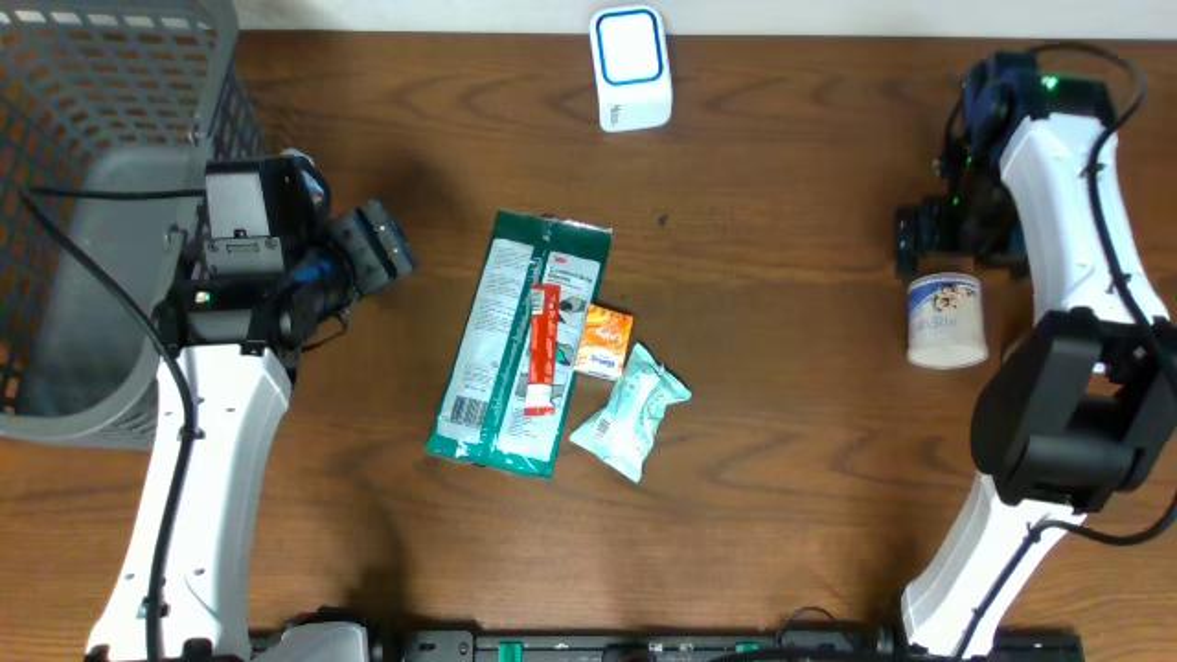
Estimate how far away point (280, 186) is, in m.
0.571
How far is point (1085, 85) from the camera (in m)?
0.606
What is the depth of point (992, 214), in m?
0.708
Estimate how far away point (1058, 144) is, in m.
0.574
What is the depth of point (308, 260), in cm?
62.5
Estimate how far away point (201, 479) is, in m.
0.447
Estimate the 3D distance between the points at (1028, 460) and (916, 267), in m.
0.306
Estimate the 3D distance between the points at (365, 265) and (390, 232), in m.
0.035
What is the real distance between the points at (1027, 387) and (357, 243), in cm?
49.2
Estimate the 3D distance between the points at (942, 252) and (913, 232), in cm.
4.5
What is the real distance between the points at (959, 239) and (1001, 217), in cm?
4.8
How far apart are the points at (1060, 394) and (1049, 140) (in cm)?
19.0
